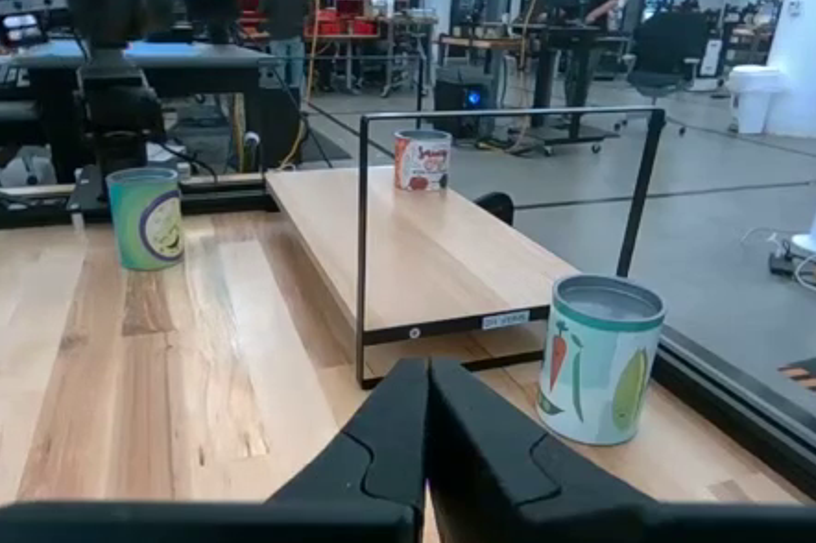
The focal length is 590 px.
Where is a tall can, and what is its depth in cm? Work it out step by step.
Pixel: (143, 187)
Edges: (113, 220), (179, 217)
Apparent size = √((179 - 113)² + (220 - 217)²) = 66 px
Physical size ≈ 6.1 cm
Depth = focal length × physical size / apparent size = 590 × 6.1 / 66 = 54.5 cm
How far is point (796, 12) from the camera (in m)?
4.490
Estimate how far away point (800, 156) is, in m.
4.615
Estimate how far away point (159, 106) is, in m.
0.673
